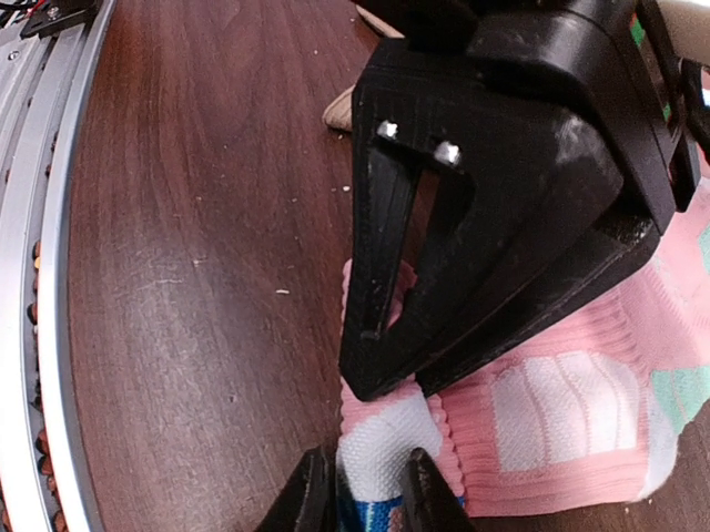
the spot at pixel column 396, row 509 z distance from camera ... 80 mm
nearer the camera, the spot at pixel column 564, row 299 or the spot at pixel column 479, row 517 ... the spot at pixel column 564, row 299
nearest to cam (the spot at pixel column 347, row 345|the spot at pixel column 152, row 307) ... the spot at pixel column 347, row 345
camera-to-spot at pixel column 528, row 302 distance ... 79 mm
